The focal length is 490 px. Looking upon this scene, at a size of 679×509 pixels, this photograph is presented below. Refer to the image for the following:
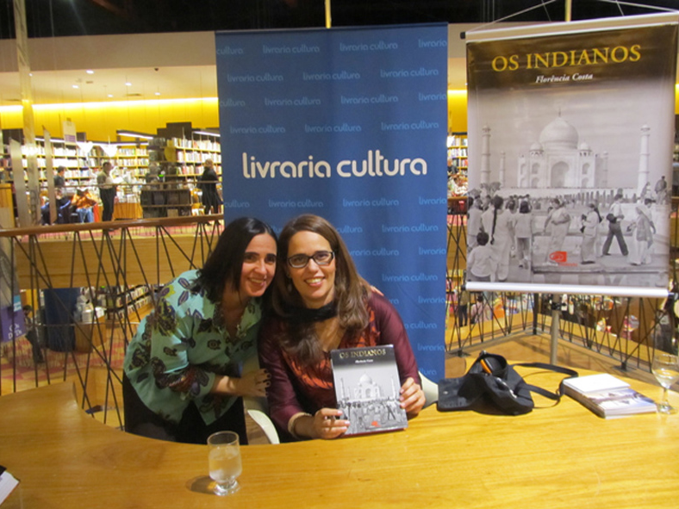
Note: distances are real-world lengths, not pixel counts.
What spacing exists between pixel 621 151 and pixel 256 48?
172cm

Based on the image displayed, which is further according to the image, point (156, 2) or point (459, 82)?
point (459, 82)

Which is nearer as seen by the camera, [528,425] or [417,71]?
[528,425]

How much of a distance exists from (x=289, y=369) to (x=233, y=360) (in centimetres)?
36

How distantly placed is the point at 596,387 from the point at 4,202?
31.3 ft

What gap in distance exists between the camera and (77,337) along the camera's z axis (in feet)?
28.1

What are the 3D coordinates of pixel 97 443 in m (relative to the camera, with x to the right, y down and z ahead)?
(-0.71, 0.56, 1.47)

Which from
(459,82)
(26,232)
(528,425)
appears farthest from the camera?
(459,82)

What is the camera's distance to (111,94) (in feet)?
40.8

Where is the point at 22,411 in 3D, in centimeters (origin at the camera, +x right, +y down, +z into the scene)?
(-108, 54, 170)

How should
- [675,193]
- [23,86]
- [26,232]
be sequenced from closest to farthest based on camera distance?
[26,232]
[23,86]
[675,193]

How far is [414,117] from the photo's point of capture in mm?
2192

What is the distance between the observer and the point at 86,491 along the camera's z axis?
1242mm

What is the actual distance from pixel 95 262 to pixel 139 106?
26.3 ft

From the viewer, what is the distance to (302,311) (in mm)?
1837

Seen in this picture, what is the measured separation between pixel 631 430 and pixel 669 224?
126 cm

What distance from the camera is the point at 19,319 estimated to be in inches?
266

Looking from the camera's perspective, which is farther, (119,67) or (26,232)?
(119,67)

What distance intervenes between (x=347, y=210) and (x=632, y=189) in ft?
4.32

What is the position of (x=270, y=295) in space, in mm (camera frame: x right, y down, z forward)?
(-273, 163, 1945)

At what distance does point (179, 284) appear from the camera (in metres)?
1.87

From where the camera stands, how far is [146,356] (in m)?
1.98

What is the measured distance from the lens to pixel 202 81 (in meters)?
11.0
